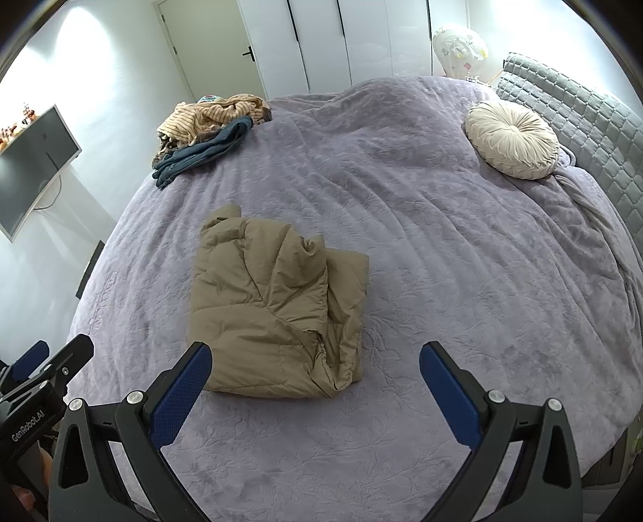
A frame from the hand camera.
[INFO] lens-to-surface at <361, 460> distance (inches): 11.3
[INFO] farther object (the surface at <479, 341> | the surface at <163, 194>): surface at <163, 194>
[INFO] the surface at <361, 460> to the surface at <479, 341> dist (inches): 11.2
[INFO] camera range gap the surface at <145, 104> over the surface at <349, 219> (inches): 34.1
